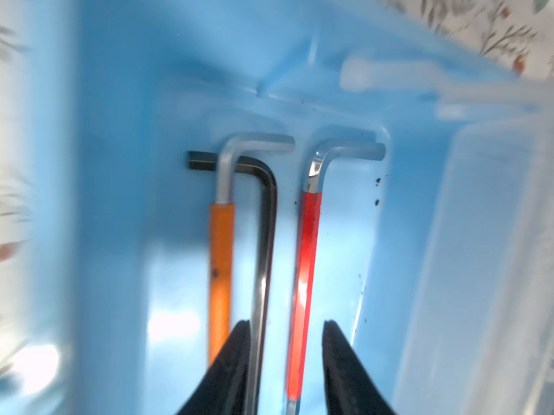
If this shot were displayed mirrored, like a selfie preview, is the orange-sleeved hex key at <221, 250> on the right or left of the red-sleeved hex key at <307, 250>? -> right
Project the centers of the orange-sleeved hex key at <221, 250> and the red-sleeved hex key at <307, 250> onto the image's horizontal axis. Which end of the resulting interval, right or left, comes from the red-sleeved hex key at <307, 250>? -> right
